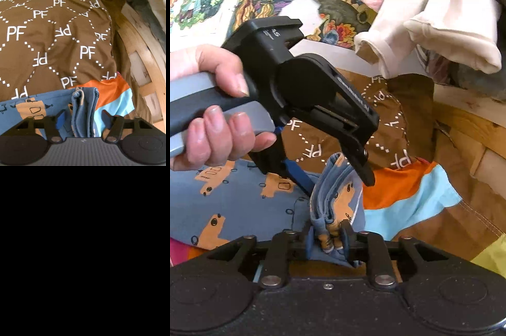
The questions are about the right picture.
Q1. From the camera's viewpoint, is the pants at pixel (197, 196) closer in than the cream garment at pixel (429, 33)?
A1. Yes.

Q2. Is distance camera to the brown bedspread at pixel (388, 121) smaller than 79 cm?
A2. Yes.

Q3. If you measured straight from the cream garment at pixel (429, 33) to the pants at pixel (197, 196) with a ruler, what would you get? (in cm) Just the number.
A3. 39.7

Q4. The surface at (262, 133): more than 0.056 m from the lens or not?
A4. Yes.

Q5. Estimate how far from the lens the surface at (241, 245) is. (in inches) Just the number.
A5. 2.9

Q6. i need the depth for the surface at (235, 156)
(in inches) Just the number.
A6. 4.6

